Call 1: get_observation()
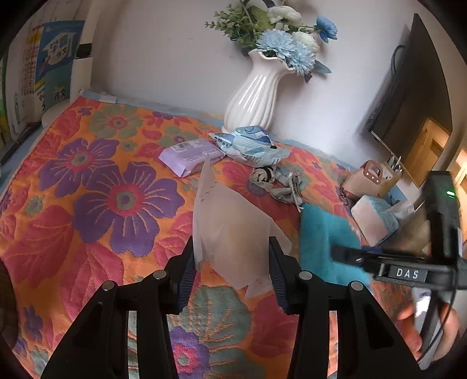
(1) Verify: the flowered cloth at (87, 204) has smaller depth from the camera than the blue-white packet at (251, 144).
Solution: Yes.
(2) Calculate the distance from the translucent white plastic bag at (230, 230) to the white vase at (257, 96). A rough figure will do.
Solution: 10 inches.
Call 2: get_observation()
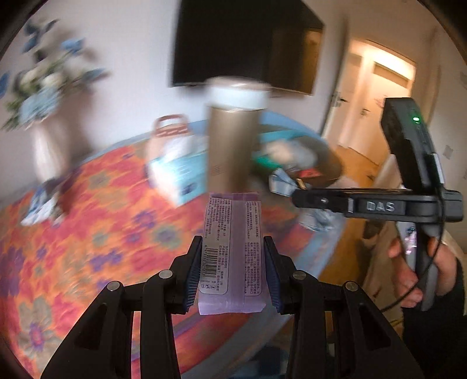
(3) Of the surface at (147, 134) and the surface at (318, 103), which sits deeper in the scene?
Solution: The surface at (318, 103).
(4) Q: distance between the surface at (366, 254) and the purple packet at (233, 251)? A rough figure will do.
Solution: 64 inches.
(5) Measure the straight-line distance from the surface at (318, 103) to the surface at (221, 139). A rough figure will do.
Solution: 63 inches.
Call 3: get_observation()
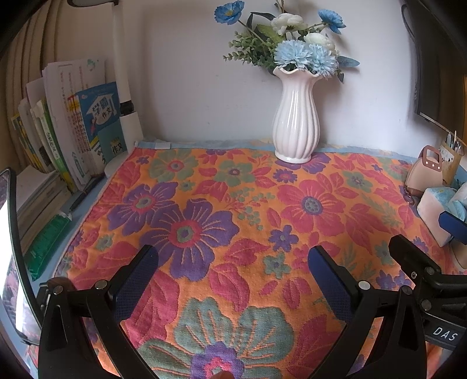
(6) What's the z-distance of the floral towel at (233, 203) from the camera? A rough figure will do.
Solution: 9 inches.
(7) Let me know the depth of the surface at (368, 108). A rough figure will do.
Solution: 13 inches.
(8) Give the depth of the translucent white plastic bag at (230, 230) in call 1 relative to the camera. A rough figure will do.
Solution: 4 inches.
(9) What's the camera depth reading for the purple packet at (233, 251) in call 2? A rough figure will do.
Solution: 4 inches.
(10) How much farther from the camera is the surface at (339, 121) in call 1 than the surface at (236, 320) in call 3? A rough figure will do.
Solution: 13 inches.
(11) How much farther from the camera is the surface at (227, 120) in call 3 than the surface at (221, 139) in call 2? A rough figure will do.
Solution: 8 inches.
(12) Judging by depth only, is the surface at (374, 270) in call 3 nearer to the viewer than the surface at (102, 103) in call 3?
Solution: Yes.
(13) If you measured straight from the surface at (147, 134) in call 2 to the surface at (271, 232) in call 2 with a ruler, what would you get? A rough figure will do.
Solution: 19 inches.
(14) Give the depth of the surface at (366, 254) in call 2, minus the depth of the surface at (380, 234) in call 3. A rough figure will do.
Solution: 39 inches.
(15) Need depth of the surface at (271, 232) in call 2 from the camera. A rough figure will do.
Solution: 11 inches.
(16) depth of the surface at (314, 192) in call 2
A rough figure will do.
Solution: 6 inches.
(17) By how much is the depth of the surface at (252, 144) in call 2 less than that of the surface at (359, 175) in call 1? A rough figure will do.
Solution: 3 inches.
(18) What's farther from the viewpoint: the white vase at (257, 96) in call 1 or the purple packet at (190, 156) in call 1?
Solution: The white vase.
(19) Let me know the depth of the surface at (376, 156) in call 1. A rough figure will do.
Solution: 23 inches.
